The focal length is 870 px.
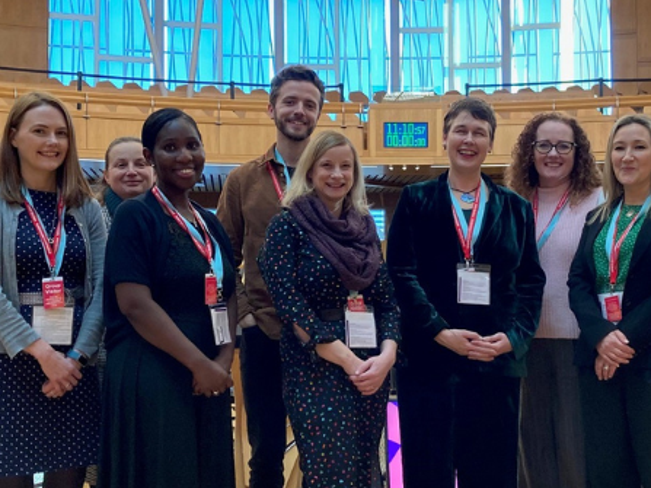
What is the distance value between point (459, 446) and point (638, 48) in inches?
478

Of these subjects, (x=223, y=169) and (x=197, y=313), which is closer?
(x=197, y=313)

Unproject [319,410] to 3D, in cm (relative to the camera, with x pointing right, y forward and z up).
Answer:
(-1, 207, -39)

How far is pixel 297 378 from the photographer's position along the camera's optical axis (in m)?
2.11

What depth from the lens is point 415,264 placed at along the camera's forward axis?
90.1 inches

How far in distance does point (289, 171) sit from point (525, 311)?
77cm

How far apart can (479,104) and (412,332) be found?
0.64 m

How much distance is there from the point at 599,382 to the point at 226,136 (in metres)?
8.65

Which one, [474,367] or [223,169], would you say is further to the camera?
[223,169]

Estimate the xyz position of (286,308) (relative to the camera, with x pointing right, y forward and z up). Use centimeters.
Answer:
(-9, 208, -15)

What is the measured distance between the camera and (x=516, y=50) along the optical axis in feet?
44.6

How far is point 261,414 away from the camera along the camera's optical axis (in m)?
2.34

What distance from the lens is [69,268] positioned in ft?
7.07

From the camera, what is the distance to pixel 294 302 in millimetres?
2069

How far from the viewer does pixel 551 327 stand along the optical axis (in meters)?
2.41

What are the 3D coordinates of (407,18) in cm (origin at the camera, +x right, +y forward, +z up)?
(131, 1382, 361)

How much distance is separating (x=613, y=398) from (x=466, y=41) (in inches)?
481

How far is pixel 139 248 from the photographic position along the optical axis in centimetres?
204

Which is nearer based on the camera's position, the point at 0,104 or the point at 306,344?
the point at 306,344

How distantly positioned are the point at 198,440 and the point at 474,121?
3.54 feet

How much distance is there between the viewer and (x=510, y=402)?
222cm
